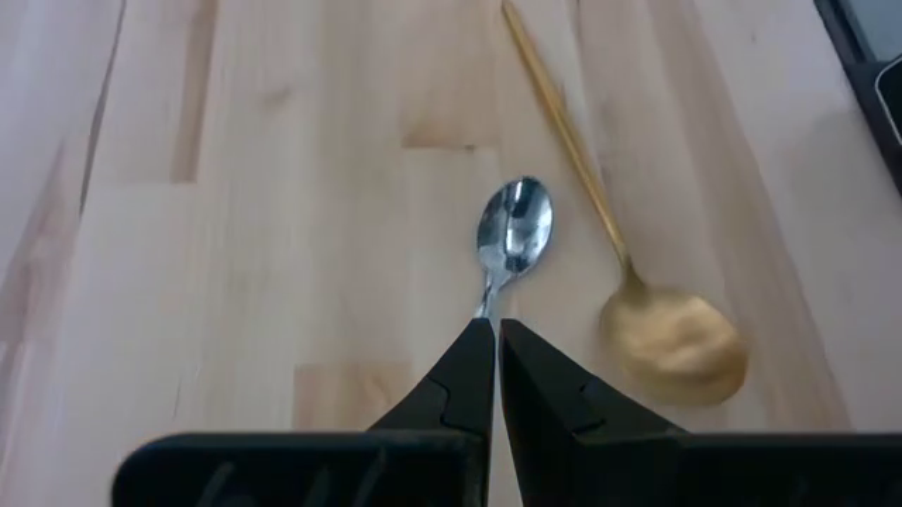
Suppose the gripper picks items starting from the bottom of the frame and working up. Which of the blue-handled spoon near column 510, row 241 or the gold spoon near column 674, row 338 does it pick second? the blue-handled spoon
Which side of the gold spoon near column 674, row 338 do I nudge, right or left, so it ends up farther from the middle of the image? left
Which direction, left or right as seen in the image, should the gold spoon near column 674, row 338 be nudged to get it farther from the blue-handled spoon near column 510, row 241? right
